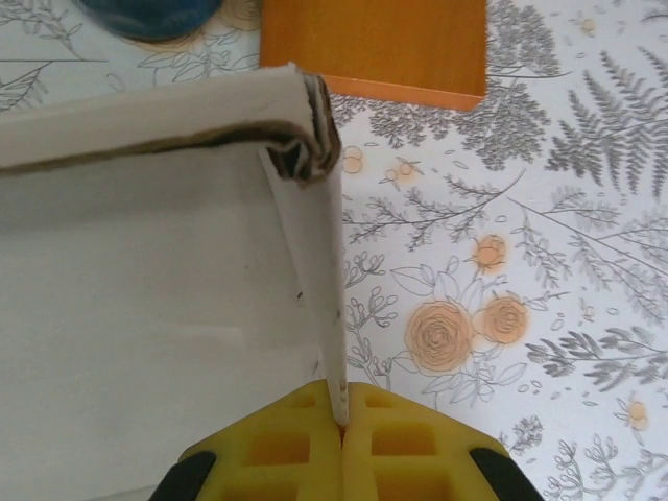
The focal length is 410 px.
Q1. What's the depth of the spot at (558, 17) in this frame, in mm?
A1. 252 millimetres.

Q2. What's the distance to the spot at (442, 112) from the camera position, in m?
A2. 0.231 metres, roughly.

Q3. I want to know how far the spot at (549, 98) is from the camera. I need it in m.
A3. Maybe 0.246 metres.

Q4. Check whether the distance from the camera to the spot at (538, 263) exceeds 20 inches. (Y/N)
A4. N

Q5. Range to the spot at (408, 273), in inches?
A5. Approximately 8.7 inches.

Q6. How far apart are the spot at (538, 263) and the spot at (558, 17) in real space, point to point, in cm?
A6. Estimated: 15.6 centimetres.

